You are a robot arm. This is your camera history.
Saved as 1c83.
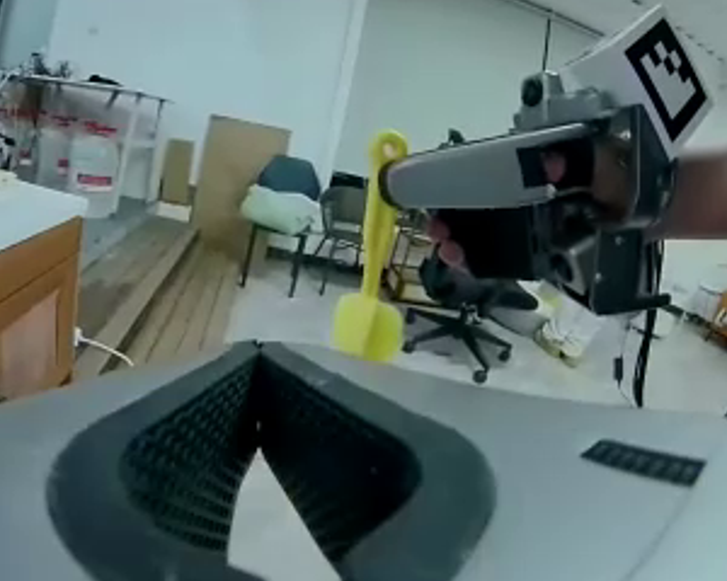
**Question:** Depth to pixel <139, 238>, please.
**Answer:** 1.86 meters

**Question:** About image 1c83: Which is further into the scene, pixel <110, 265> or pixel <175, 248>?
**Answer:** Pixel <175, 248>

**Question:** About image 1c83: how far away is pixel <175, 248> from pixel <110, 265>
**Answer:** 0.51 meters

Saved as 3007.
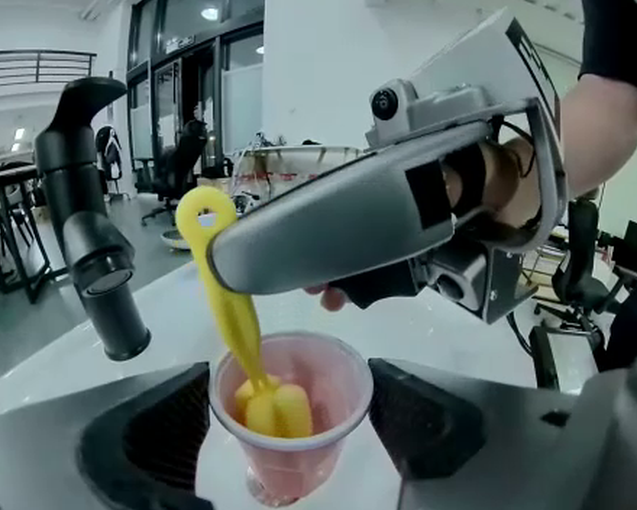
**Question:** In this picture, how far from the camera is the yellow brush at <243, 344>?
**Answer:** 0.10 meters

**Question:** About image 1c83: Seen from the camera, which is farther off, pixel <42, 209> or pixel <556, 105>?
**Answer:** Pixel <42, 209>

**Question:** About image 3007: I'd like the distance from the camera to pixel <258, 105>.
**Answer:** 2.59 meters

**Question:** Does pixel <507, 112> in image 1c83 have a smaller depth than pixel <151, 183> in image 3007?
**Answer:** No

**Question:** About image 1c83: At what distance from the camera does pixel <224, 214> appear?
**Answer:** 2.53 meters

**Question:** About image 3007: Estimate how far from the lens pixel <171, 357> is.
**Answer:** 0.16 meters

